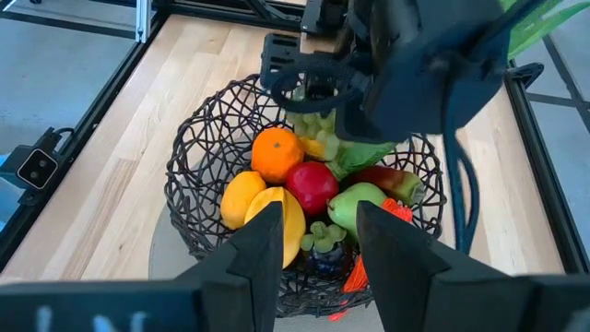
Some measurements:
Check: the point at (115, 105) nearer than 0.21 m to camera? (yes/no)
no
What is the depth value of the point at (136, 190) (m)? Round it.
around 0.43 m
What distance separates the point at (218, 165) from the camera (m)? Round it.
around 0.44 m
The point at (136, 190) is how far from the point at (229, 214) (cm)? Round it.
around 16 cm
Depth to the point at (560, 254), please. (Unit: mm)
around 410 mm
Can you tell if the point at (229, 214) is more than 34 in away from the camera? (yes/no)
no
